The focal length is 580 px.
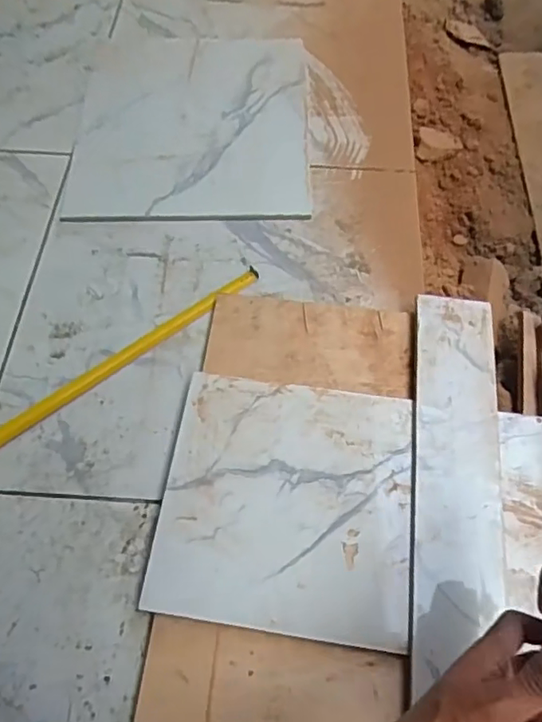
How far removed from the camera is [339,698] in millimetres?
508

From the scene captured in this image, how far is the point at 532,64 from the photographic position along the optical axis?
46.79 inches

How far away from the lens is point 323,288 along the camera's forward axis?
745 mm

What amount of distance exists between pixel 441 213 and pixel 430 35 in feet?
1.660

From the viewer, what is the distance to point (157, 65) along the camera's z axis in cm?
96.0

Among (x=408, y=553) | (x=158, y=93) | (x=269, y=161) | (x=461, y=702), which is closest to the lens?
(x=461, y=702)

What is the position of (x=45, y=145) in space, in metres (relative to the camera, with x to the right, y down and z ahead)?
(-0.335, -0.320, 0.862)

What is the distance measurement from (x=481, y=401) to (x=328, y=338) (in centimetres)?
18.3

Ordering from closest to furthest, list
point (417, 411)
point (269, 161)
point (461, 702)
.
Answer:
point (461, 702), point (417, 411), point (269, 161)

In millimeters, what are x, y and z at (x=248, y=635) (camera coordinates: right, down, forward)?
(-21, 248, 525)

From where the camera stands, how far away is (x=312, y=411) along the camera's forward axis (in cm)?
62.6

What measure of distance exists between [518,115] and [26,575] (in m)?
1.110

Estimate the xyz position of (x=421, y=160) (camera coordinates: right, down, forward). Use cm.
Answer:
(24.9, -33.2, 96.3)

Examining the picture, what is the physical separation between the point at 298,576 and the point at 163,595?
4.97 inches

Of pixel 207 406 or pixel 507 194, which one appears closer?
pixel 207 406

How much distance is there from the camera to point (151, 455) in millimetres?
632

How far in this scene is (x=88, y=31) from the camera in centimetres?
101.8

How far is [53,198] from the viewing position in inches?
32.31

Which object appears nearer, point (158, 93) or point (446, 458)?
point (446, 458)

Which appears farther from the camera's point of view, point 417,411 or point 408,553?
point 417,411

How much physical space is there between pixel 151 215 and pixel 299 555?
0.495 metres

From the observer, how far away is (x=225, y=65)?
94.4 centimetres

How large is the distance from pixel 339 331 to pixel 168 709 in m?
0.421
